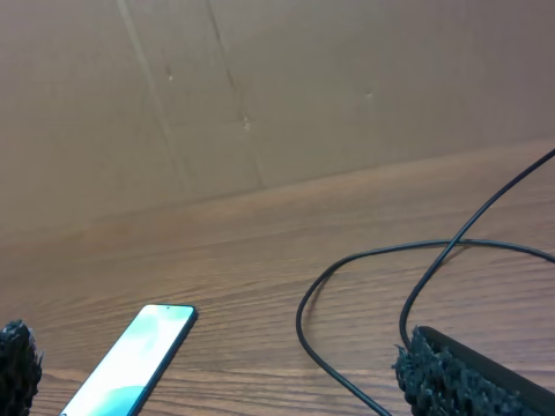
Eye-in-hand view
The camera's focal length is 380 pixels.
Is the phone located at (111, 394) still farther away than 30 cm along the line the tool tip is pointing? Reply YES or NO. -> NO.
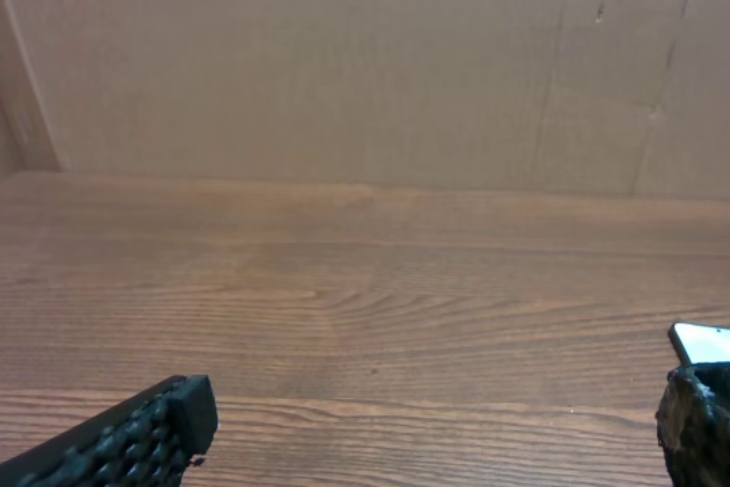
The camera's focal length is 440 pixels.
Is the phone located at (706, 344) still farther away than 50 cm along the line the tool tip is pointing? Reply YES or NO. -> NO.
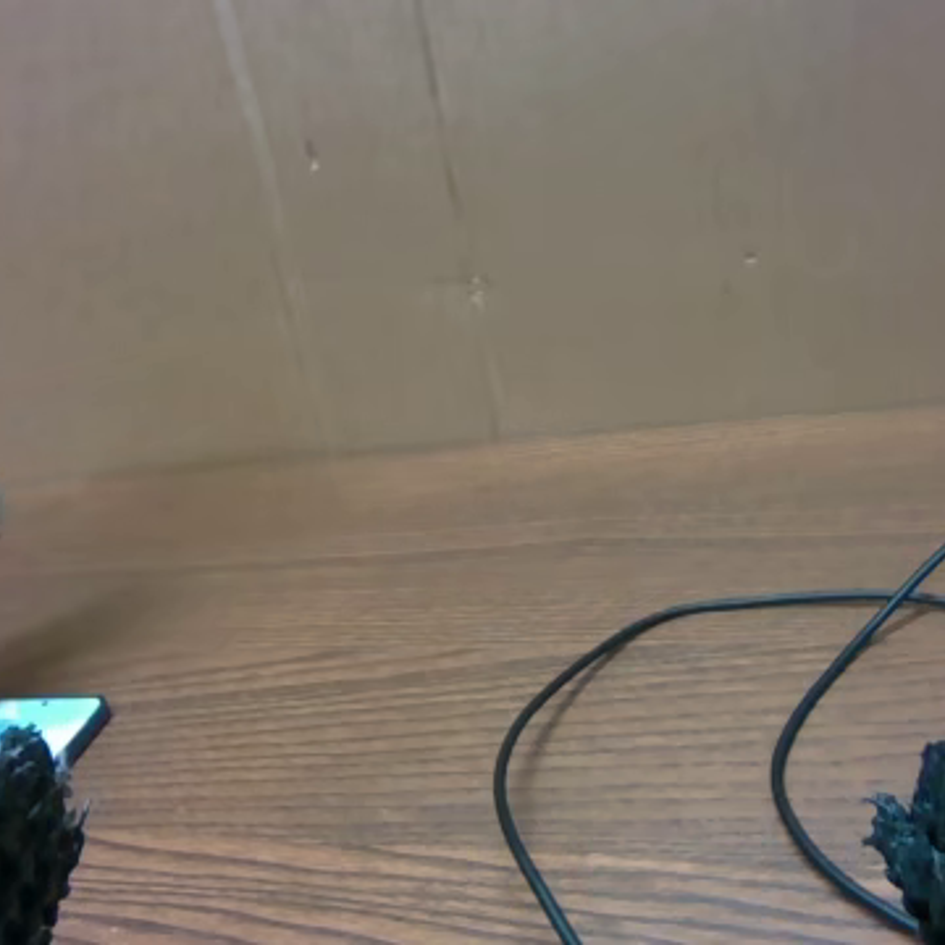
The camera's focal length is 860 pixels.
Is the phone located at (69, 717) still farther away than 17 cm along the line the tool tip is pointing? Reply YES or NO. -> YES.
